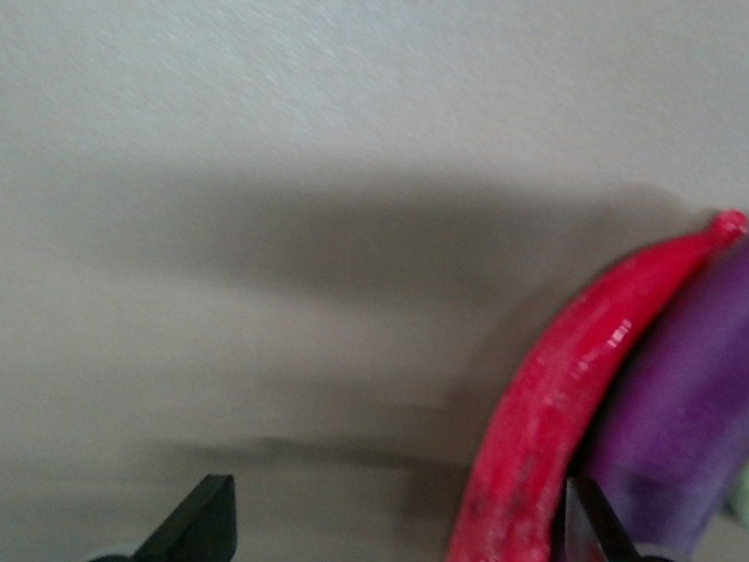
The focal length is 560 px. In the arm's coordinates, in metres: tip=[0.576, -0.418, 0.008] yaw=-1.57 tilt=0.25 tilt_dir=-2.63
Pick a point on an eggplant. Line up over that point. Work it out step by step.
Eggplant: at (730, 373)
Going straight down, the gripper lands at: (400, 461)
Offset right in the image ≈ 0.080 m
Offset up in the image ≈ 0.044 m
Image right, in the arm's axes = (cos(yaw), sin(yaw)) = (cos(-1.57), sin(-1.57)) = (0.001, -1.000)
Image up, in the arm's axes = (-sin(yaw), cos(yaw)) = (1.000, 0.001)
Move = offset right · image right + offset up · image up = 0.080 · (0.001, -1.000) + 0.044 · (1.000, 0.001) = (0.044, -0.080) m
Target = tip + move = (0.576, -0.418) + (0.044, -0.080) = (0.620, -0.498) m
Length of the move = √(0.044² + (-0.080)²) = 0.091 m
Already lined up (within 0.02 m)? 0.091 ≥ 0.02, so no
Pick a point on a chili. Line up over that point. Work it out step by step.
Chili: at (571, 416)
Going straight down, the gripper lands at: (400, 461)
Offset right in the image ≈ 0.047 m
Offset up in the image ≈ 0.024 m
Image right, in the arm's axes = (cos(yaw), sin(yaw)) = (cos(-1.57), sin(-1.57)) = (0.001, -1.000)
Image up, in the arm's axes = (-sin(yaw), cos(yaw)) = (1.000, 0.001)
Move = offset right · image right + offset up · image up = 0.047 · (0.001, -1.000) + 0.024 · (1.000, 0.001) = (0.024, -0.047) m
Target = tip + move = (0.576, -0.418) + (0.024, -0.047) = (0.600, -0.465) m
Length of the move = √(0.024² + (-0.047)²) = 0.053 m
Already lined up (within 0.02 m)? 0.053 ≥ 0.02, so no
